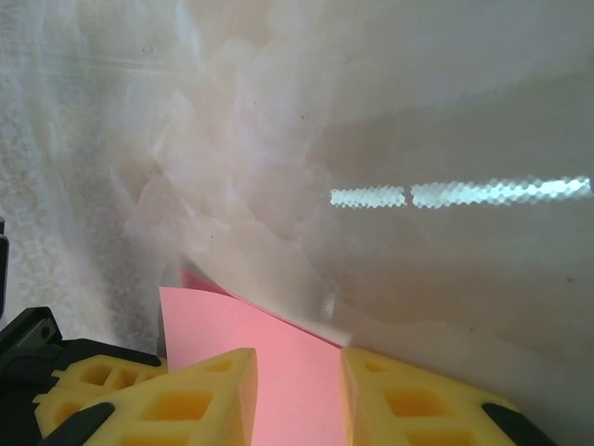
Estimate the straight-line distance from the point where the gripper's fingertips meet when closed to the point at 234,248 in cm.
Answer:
3.8

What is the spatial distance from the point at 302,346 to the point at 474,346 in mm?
46

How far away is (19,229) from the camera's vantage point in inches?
12.15

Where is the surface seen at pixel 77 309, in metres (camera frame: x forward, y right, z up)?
(0.244, -0.148, -0.056)

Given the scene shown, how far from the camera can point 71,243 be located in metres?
0.218

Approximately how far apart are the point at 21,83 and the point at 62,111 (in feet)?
0.206

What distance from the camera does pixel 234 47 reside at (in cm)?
9.0

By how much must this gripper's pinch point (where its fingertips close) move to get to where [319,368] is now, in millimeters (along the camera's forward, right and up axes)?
(4, 5, -2)

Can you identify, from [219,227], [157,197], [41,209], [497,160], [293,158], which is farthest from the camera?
[41,209]

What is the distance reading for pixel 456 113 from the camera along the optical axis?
60mm

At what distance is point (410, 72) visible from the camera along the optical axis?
6.3 centimetres

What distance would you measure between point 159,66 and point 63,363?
118mm

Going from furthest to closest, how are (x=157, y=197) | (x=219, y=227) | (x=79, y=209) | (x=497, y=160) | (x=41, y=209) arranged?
(x=41, y=209)
(x=79, y=209)
(x=157, y=197)
(x=219, y=227)
(x=497, y=160)

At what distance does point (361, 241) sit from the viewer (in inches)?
3.10

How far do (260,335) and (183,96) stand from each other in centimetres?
7.6

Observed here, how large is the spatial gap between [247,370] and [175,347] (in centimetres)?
8.6

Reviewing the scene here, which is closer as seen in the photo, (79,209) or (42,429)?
(42,429)

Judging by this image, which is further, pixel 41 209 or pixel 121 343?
pixel 41 209

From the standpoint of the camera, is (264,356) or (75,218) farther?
(75,218)

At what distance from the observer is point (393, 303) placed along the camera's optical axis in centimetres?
7.7

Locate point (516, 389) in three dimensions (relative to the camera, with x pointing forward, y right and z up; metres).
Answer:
(0.064, 0.039, -0.029)

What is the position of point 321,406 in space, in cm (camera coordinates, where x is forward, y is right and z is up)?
(10.0, 0.7, -4.9)

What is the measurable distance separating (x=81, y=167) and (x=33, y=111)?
6.5 centimetres

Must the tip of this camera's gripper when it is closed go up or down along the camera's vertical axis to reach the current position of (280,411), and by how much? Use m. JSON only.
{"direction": "down", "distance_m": 0.022}

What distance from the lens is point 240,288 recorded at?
0.367 ft

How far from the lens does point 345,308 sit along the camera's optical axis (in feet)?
0.282

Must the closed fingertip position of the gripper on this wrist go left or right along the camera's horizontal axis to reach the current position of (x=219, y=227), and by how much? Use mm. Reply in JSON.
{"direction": "left", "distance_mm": 25}
